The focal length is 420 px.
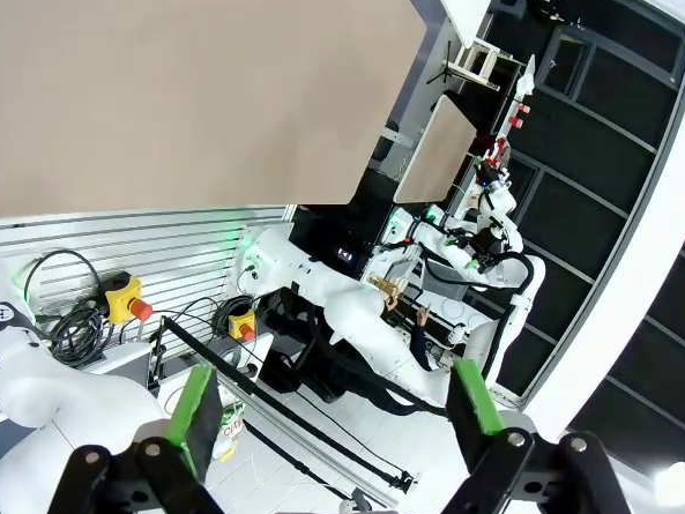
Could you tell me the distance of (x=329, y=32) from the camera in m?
0.742

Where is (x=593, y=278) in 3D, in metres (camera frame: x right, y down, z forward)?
(2.604, 0.221, 3.819)

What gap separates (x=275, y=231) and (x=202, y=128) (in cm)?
59.9

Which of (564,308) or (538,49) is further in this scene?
(564,308)

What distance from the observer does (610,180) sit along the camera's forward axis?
3579mm

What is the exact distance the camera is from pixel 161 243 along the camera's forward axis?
2.782 feet

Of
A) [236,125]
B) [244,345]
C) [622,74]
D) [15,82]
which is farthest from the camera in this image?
[622,74]

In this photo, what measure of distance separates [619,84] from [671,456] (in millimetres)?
4234

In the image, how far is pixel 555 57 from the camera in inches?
140.26

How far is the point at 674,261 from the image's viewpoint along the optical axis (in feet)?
10.788

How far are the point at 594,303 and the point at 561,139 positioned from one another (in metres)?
1.707

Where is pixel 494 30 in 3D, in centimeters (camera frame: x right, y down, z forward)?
(160.6, -237.0, 375.5)

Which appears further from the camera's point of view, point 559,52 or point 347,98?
point 559,52

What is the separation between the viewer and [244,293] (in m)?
1.221

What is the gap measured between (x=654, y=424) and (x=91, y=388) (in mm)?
5249

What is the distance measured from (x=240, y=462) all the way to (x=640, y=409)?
164.36 inches

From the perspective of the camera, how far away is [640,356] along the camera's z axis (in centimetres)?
358.0

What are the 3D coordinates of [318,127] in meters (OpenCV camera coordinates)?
(-0.053, -0.287, 0.900)

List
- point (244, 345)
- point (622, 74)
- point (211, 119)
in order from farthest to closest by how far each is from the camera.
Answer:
point (622, 74) → point (244, 345) → point (211, 119)

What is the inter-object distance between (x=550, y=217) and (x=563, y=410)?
7.036 ft

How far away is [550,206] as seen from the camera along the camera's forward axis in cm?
392.1

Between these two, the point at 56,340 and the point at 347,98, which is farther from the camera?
the point at 347,98

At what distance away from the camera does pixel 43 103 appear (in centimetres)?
35.8
